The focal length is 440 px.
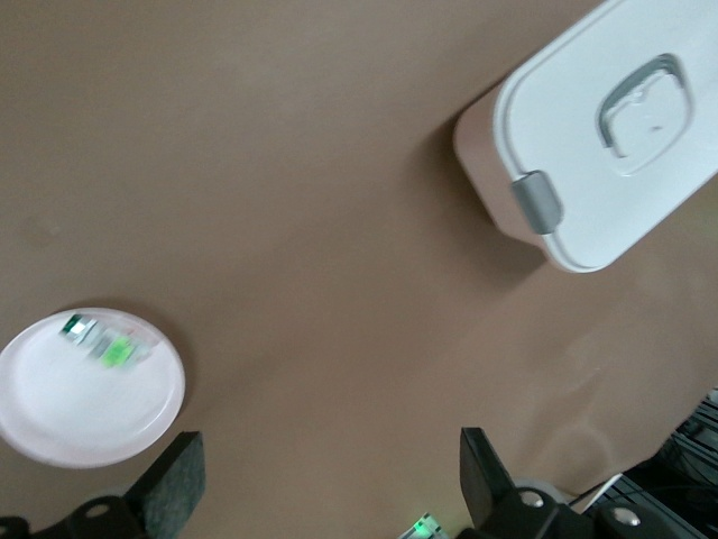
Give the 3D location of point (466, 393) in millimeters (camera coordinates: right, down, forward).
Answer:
(157, 181, 659)

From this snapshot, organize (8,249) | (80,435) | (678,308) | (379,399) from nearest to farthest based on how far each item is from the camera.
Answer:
1. (8,249)
2. (80,435)
3. (379,399)
4. (678,308)

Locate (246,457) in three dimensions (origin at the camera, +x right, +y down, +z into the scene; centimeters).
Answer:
(-15.4, 24.2, 57.1)

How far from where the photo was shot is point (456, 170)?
1.896ft

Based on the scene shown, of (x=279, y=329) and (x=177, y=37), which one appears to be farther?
(x=279, y=329)

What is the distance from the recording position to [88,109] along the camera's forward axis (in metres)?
0.439

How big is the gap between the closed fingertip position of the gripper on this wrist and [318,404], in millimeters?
441

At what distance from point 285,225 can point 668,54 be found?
1.497 feet

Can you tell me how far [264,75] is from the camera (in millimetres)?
483

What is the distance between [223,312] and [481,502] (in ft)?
1.477

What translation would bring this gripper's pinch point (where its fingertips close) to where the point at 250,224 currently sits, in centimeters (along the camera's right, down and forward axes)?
(-12.1, -12.2, 34.8)

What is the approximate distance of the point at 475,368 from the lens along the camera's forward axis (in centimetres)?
65.5

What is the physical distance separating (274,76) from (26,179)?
27.6 cm

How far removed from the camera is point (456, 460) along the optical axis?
0.680 metres

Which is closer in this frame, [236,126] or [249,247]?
[236,126]

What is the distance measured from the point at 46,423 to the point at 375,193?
1.521ft

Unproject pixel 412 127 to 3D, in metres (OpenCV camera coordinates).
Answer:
(0.063, -0.185, 0.548)

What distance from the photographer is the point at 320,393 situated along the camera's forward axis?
0.585 meters

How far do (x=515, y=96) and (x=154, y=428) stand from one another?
540 millimetres

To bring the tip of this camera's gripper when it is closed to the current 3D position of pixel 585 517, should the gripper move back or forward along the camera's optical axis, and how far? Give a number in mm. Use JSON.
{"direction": "back", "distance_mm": 59}

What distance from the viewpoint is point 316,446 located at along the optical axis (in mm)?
599

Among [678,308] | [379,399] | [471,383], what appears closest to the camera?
[379,399]

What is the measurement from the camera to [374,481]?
2.101ft

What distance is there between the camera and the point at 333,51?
50.0 centimetres

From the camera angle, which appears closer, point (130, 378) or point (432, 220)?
point (130, 378)

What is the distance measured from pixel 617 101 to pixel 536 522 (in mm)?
481

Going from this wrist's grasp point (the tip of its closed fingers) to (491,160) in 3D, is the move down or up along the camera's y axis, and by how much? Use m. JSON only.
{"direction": "up", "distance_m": 0.183}
